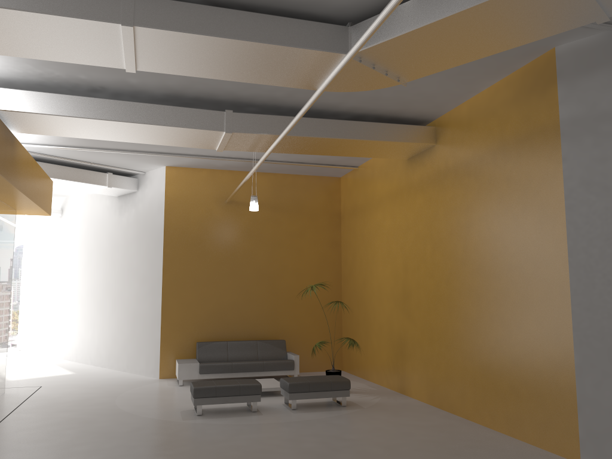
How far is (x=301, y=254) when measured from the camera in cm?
1213

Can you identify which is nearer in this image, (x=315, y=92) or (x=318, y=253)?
(x=315, y=92)

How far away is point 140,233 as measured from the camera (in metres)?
12.0

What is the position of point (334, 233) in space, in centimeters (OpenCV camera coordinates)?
(67, 11, 1242)

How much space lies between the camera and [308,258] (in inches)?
479

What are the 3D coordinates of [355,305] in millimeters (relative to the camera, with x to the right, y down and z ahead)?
(1068, 1638, 11483)

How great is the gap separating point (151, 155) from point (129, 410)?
500 cm

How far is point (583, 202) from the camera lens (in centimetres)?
563

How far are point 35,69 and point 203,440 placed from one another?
196 inches

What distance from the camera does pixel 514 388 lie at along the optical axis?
6442 millimetres

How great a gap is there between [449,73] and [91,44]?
4.18 meters

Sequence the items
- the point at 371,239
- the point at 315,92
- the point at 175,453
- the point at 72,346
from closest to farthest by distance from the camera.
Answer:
the point at 315,92 < the point at 175,453 < the point at 371,239 < the point at 72,346

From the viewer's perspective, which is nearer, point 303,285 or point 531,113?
point 531,113

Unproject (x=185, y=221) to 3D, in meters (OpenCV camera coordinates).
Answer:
(-2.61, -0.17, 11.48)

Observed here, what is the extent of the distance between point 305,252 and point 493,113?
6.08 metres

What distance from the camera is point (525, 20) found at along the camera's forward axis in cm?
463

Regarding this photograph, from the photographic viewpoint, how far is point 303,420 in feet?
24.1

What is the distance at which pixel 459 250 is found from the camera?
303 inches

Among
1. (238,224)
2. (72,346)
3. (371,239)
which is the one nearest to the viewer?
(371,239)

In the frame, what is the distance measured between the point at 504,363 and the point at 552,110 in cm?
311

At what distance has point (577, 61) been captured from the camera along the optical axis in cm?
580

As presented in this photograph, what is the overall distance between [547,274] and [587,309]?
61cm

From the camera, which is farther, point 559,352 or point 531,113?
point 531,113
